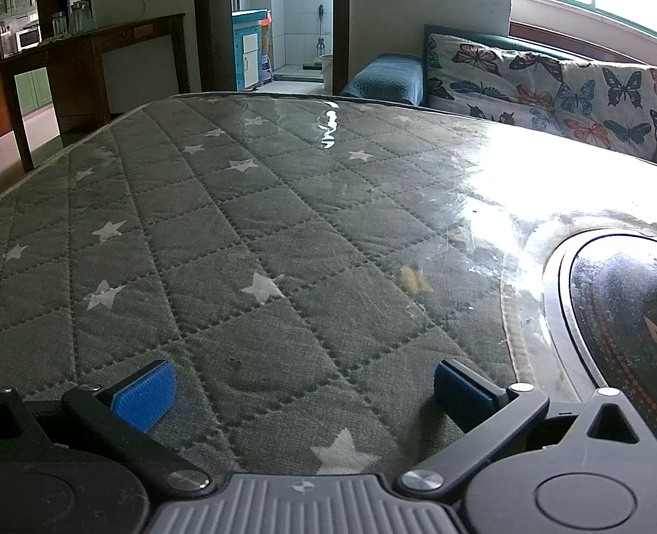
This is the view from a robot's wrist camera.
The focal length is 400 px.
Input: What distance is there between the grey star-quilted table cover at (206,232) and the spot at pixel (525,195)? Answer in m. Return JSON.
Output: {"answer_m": 0.246}
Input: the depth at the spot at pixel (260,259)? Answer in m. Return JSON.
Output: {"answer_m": 0.216}
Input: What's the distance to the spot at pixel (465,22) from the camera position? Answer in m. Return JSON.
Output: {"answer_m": 1.578}
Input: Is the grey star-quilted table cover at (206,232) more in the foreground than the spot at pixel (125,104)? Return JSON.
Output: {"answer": true}
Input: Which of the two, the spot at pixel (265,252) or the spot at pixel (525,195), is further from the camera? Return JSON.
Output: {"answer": "spot at pixel (525,195)"}
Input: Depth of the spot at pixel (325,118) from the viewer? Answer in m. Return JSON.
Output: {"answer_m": 0.416}
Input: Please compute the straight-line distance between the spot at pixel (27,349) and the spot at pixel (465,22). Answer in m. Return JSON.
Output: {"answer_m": 2.029}
